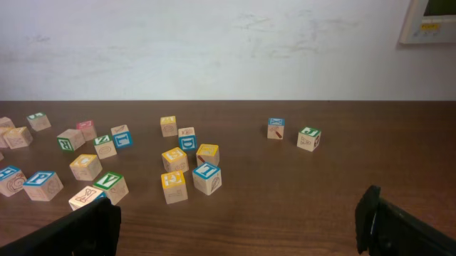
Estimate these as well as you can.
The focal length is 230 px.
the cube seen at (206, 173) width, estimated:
44 mm
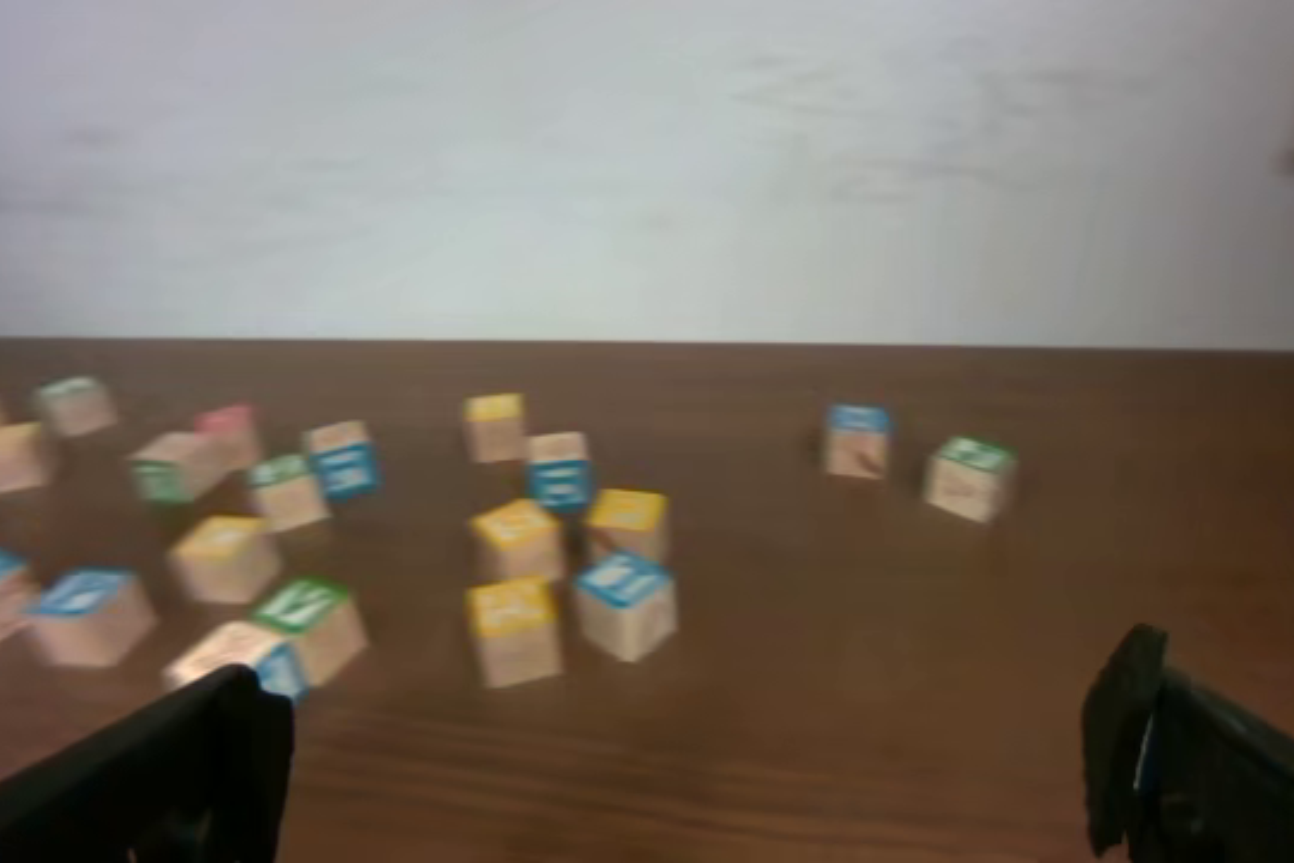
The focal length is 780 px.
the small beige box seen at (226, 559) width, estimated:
46 mm
